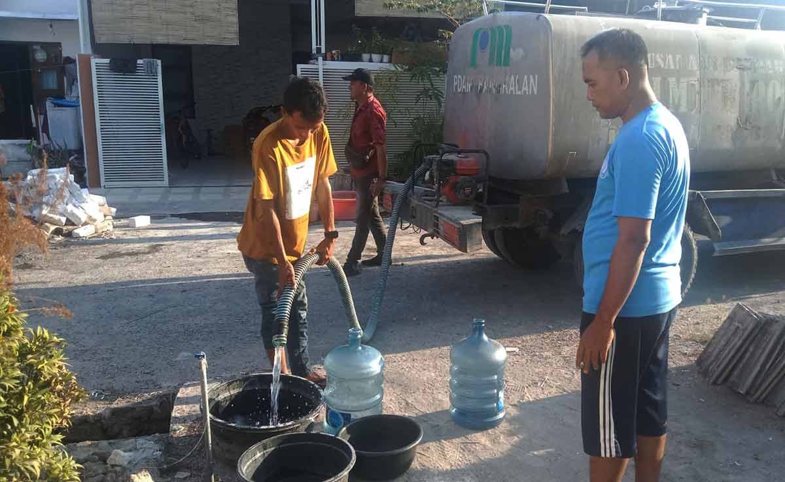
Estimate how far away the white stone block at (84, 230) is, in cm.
870.3
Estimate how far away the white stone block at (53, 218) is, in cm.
857.8
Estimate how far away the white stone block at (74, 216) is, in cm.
875.0
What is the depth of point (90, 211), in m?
9.023
